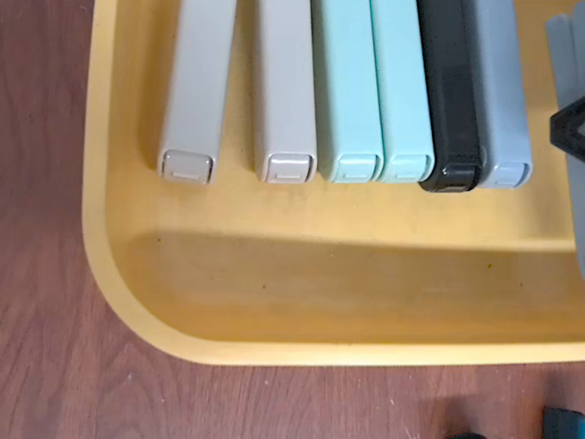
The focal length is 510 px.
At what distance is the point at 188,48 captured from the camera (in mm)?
234

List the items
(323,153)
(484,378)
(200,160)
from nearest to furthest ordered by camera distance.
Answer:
1. (200,160)
2. (323,153)
3. (484,378)

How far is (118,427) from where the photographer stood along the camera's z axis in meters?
0.24

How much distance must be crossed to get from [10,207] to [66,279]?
40mm

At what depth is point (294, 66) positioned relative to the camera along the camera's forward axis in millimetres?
247

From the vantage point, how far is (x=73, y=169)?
24.9 centimetres

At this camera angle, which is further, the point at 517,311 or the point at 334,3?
the point at 517,311

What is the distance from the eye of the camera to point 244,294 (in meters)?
0.26

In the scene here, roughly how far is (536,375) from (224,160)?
8.50 inches

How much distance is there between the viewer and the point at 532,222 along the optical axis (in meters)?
0.31

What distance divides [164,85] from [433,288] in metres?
0.18

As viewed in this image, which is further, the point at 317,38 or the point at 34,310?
the point at 317,38

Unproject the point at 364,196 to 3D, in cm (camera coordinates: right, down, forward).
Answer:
(4.0, -1.3, 28.3)

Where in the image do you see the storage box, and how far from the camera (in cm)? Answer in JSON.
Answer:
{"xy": [384, 349], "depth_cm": 20.1}

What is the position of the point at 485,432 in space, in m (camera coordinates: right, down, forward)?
(0.108, 0.111, 0.288)

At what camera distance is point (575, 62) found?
0.26 metres

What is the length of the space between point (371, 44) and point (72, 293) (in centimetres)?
18.5

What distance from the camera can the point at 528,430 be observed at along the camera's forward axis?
11.58 inches
